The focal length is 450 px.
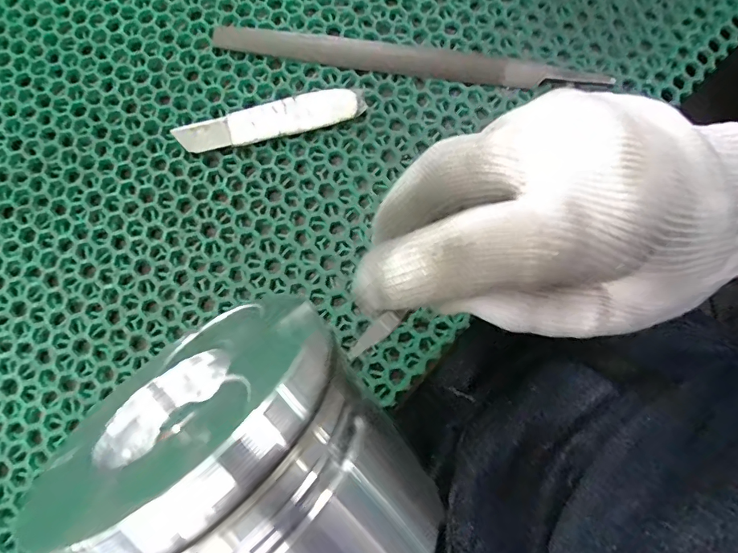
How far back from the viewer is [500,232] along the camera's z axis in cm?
11.0

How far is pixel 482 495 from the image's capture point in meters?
0.319

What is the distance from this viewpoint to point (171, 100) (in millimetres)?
273

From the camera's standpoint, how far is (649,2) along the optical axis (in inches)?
11.36

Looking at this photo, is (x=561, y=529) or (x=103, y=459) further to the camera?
(x=561, y=529)

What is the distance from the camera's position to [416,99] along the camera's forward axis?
0.907ft

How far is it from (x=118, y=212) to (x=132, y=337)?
0.074 metres

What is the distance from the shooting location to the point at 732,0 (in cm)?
28.9

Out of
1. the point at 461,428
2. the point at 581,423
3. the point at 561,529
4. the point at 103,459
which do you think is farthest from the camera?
the point at 461,428

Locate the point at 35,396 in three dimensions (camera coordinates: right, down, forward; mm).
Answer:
(-181, 65, 241)

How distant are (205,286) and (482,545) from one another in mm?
251

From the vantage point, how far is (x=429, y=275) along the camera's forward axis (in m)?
0.118

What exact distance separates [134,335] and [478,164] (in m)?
0.214

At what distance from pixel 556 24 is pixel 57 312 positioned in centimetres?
34.9

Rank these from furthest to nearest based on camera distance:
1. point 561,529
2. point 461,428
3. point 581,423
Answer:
point 461,428, point 581,423, point 561,529

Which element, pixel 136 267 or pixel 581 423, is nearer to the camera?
pixel 136 267

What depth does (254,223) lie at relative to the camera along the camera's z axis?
0.260 metres

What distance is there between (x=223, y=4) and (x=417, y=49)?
12.7 cm

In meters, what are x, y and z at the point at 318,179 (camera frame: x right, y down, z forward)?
(-0.030, -0.058, 0.265)

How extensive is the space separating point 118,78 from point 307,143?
0.412ft

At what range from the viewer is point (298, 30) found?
0.282m

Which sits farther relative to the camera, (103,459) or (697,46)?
(697,46)

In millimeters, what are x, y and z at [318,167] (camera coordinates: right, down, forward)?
(-30, -65, 266)
